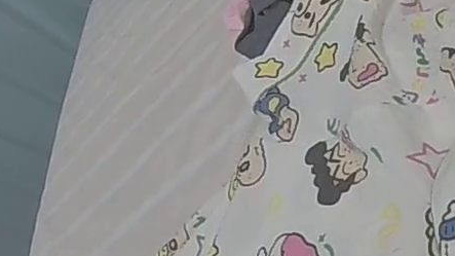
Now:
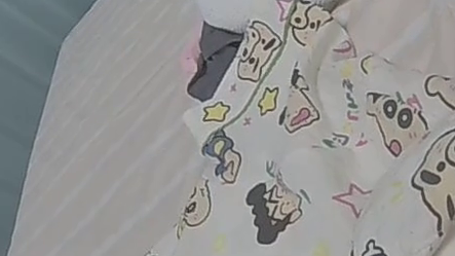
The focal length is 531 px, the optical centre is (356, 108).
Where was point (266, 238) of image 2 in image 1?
[328, 198]
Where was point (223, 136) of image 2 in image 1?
[277, 93]
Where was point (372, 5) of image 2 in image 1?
out of view
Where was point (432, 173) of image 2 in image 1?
out of view
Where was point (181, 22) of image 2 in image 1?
out of view
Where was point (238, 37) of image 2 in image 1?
out of view
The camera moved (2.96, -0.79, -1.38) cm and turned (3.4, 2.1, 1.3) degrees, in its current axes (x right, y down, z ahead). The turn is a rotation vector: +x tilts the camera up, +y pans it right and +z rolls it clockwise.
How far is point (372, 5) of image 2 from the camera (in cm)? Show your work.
Same point in image 1: out of view, so can't triangulate
Depth ≈ 39.0 cm
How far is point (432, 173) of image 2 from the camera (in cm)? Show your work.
Same point in image 1: out of view, so can't triangulate
Depth ≈ 23.2 cm
